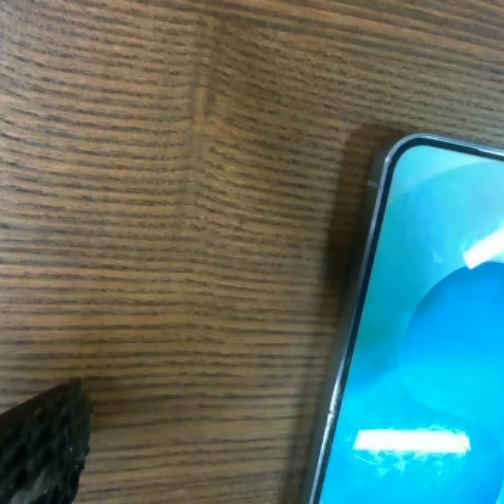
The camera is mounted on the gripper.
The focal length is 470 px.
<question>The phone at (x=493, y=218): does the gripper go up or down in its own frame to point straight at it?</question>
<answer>Move the gripper up.</answer>
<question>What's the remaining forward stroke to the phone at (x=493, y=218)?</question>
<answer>Close to 3.2 cm.</answer>
